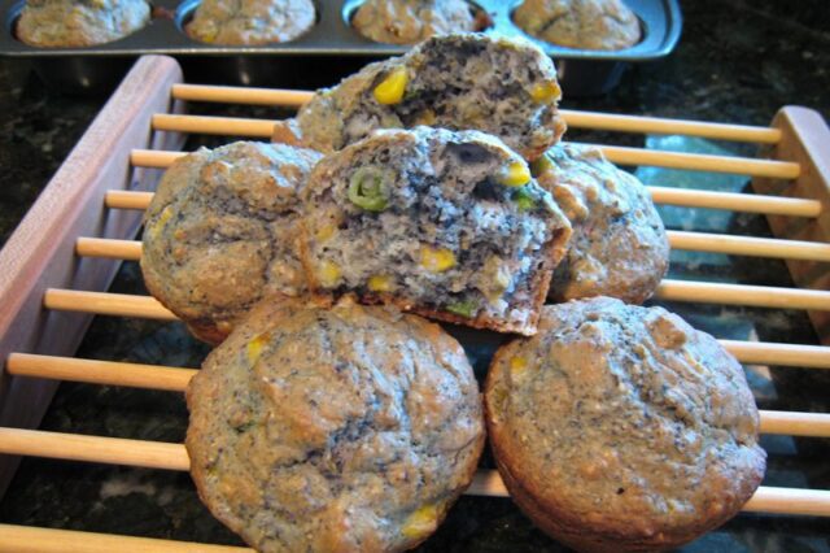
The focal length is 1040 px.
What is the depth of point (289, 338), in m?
0.248
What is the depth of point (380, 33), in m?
0.387
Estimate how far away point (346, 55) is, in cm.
37.8
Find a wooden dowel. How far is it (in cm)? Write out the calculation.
Location: (655, 191)
Edge pixels: (105, 201), (816, 201)
Size in pixels = 816 - 105 = 711 px
Physical size ~ 22.9 cm
Depth = focal length * physical size / size in pixels = 1040 * 22.9 / 711 = 33.5 cm
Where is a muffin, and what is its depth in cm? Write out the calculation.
Location: (440, 96)
Edge pixels: (276, 125), (557, 83)
Size in pixels = sqrt((557 - 276)**2 + (125 - 83)**2) = 284 px
Physical size ~ 7.5 cm
Depth = focal length * physical size / size in pixels = 1040 * 7.5 / 284 = 27.5 cm
